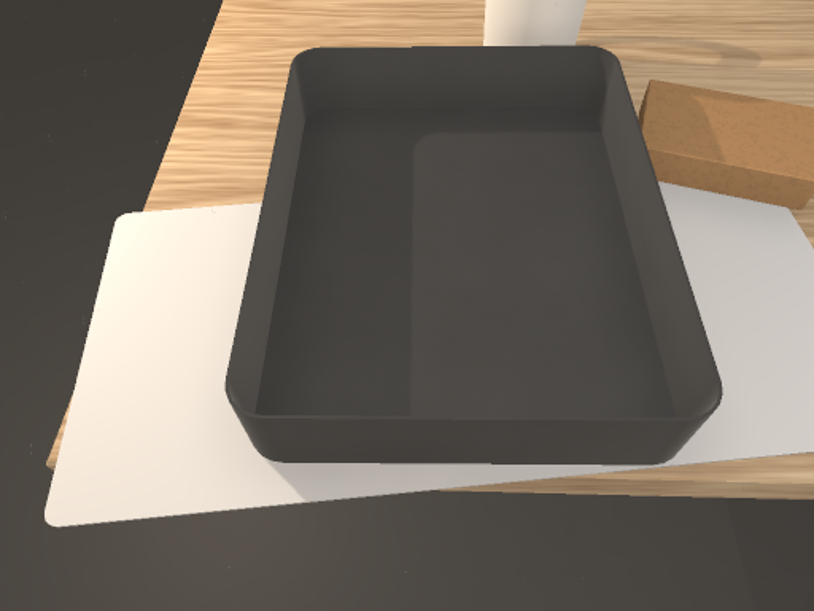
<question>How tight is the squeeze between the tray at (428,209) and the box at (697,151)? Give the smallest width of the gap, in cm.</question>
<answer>0.9</answer>
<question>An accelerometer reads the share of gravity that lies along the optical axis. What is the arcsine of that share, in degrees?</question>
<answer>55</answer>
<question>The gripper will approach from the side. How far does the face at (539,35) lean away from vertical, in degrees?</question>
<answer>2</answer>
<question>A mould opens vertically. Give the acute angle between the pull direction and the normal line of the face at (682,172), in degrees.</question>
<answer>90</answer>
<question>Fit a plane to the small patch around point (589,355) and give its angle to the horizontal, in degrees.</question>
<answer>0</answer>
